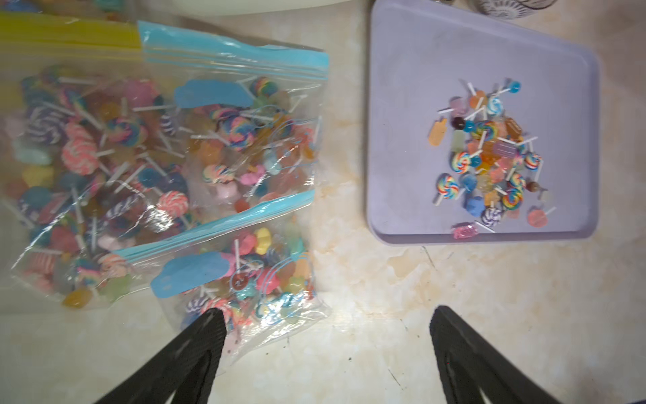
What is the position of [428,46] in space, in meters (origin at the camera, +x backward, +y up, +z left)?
(-0.274, 0.169, -0.126)

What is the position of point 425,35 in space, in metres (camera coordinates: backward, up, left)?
(-0.273, 0.182, -0.123)

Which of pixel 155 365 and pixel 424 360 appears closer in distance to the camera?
pixel 155 365

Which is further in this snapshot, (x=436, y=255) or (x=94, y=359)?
(x=436, y=255)

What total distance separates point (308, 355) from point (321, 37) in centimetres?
31.7

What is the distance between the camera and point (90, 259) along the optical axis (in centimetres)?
16.9

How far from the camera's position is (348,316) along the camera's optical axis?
0.820 ft

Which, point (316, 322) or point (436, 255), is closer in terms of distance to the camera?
point (316, 322)

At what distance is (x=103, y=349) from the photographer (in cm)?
19.5

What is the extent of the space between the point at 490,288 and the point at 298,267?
0.854 feet

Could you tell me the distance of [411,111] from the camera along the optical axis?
0.878 feet

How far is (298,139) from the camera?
0.754 feet

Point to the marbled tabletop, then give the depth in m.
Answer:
(419,297), 0.273 m

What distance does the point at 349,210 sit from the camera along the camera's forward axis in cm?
25.0

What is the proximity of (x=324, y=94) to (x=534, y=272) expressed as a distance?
1.206ft

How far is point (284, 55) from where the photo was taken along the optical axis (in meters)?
0.213

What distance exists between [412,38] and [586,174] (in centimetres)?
33.5

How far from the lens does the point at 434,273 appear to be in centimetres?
27.8
